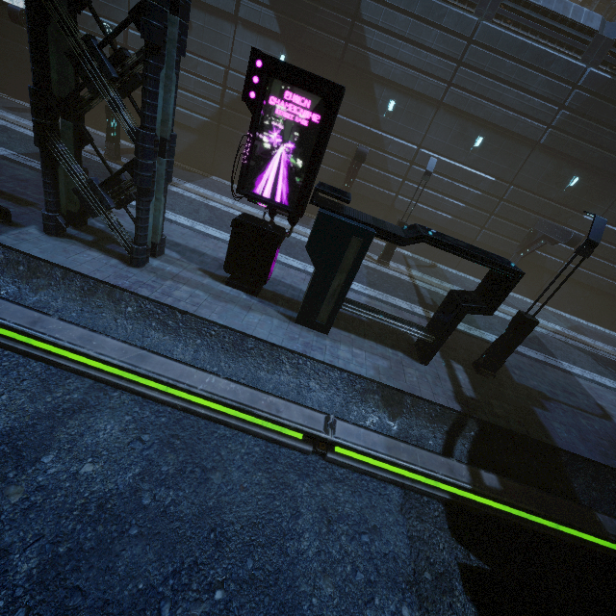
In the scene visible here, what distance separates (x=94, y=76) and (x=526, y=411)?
14692 mm

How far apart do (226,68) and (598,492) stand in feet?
81.9

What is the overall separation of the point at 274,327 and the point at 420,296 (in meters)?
8.84

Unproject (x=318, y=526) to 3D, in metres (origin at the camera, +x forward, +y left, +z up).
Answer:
(5.97, -0.20, -4.23)

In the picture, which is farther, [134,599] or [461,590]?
[461,590]

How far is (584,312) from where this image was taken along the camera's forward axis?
21859 mm

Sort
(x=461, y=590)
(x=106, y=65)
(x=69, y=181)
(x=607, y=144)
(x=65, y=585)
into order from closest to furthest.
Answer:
(x=65, y=585) → (x=461, y=590) → (x=106, y=65) → (x=69, y=181) → (x=607, y=144)

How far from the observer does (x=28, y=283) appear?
314 inches

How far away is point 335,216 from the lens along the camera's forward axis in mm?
7859

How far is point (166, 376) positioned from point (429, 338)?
7.52 metres

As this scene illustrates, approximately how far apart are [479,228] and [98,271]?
2084 cm

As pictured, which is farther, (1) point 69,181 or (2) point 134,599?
(1) point 69,181

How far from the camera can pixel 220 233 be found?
13211mm

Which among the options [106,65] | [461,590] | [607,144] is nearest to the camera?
[461,590]

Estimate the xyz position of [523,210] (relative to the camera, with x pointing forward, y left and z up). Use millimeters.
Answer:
(19125, -13358, 6066)

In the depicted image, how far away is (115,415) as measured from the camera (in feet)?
21.1

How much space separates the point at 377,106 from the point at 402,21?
3699 millimetres

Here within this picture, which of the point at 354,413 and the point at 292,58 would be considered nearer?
the point at 354,413

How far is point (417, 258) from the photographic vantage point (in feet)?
68.0

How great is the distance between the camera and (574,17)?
1521cm

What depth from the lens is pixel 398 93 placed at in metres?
17.3

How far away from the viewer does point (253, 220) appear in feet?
29.5

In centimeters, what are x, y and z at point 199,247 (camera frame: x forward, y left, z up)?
(1146, 403, 224)
